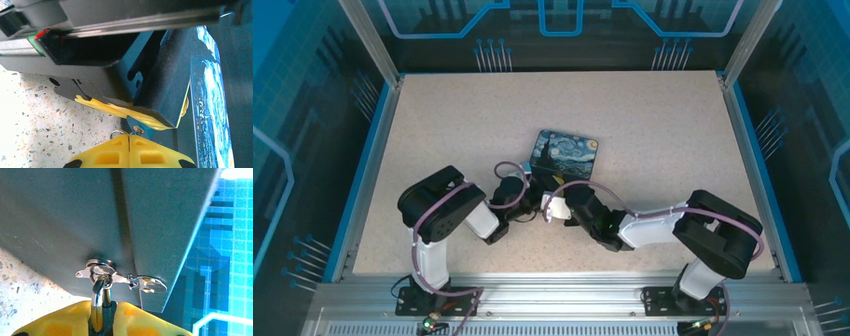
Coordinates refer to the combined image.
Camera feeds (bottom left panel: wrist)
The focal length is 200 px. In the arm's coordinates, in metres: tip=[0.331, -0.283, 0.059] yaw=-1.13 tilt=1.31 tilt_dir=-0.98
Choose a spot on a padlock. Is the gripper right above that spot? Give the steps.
Padlock: pixel (98, 298)
Going straight down, the gripper lands at: (18, 296)
Error right in the image ≈ -0.010 m (measured in the arm's xy plane; from this camera angle, the point appears right of the landing spot)
Error up in the image ≈ 0.016 m
Image right, in the arm's axes = (cos(yaw), sin(yaw)) = (cos(-1.13), sin(-1.13)) = (0.427, -0.904)
Image up, in the arm's axes = (-sin(yaw), cos(yaw)) = (0.904, 0.427)
Move = error right · image right + error up · image up = -0.010 · (0.427, -0.904) + 0.016 · (0.904, 0.427) = (0.010, 0.016) m
Target = tip + move = (0.331, -0.283) + (0.010, 0.016) = (0.341, -0.267) m
Length of the move = √(0.010² + 0.016²) = 0.019 m
Lined up (within 0.02 m)? 0.019 < 0.02, so yes
